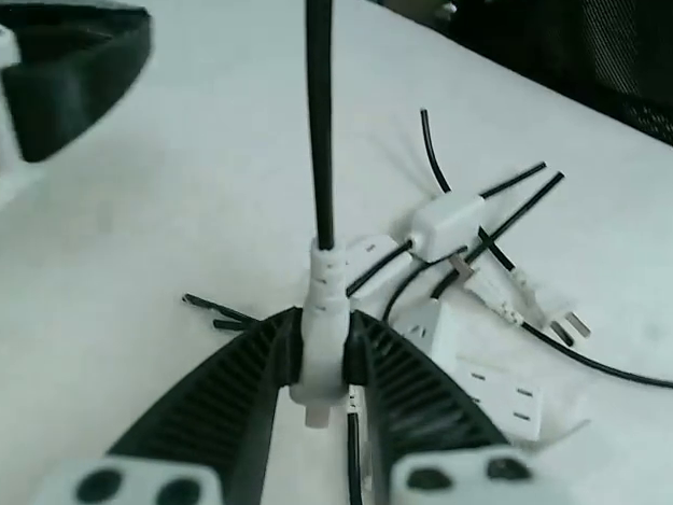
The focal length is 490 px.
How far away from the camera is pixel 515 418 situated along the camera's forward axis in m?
0.218

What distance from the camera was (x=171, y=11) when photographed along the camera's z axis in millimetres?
466

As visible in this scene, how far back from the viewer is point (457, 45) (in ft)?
1.524

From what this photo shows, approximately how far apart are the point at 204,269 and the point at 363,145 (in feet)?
0.506

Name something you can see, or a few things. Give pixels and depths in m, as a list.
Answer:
- white two-prong plug (323, 318): 0.121 m

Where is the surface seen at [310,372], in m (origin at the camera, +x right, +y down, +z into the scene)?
(-0.007, 0.031, 0.126)

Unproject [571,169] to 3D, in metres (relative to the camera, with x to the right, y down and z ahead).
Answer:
(0.173, -0.061, 0.364)

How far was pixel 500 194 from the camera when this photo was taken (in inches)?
13.39

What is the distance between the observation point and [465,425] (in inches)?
3.52

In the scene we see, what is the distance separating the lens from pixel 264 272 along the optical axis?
0.283 meters

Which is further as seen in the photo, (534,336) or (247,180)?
(247,180)

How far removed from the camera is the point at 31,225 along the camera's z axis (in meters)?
0.290

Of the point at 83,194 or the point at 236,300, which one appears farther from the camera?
the point at 83,194

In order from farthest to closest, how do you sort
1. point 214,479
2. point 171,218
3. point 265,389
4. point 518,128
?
1. point 518,128
2. point 171,218
3. point 265,389
4. point 214,479

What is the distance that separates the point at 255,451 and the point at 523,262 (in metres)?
0.248

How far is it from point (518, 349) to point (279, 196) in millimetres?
172

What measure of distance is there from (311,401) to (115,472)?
0.207 ft

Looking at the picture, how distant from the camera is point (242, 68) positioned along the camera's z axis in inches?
16.31
